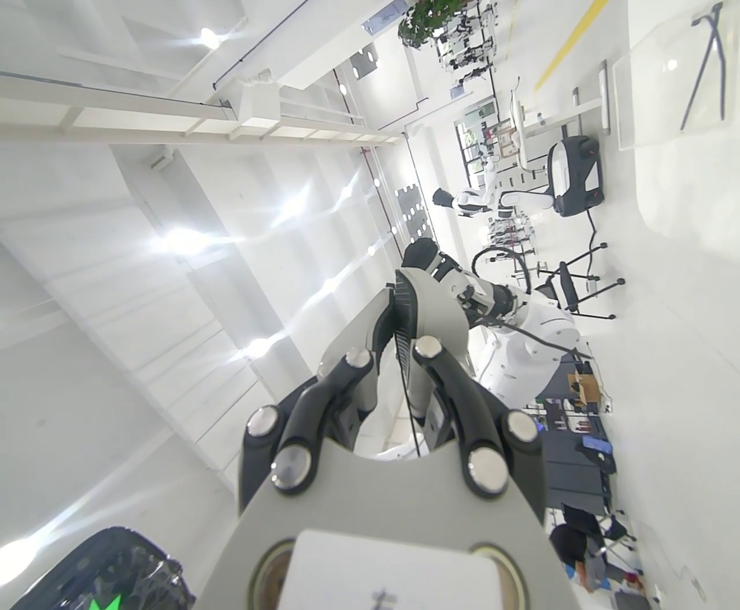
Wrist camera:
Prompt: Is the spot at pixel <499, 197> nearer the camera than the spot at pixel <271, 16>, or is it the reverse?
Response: the spot at pixel <499, 197>

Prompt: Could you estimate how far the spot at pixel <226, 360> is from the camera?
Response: 4.31 m

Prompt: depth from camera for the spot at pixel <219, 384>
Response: 4.18 m

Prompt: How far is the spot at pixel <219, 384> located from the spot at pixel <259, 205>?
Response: 3.18 m

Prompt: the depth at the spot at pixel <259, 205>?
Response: 4.82 m

